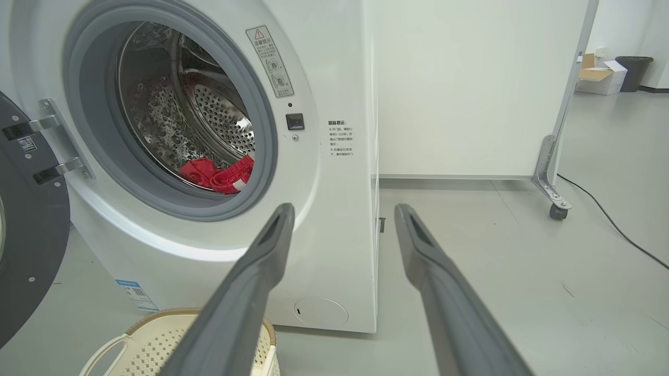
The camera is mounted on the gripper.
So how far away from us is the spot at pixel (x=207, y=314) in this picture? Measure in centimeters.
6.3 cm
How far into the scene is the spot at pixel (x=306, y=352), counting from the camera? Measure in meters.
0.504 m
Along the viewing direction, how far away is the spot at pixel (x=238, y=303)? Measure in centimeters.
6.5 cm
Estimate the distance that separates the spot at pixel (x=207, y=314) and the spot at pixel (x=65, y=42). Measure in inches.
18.1 in
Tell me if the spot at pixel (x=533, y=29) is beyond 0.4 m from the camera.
yes
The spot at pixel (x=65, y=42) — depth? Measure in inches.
12.0 in
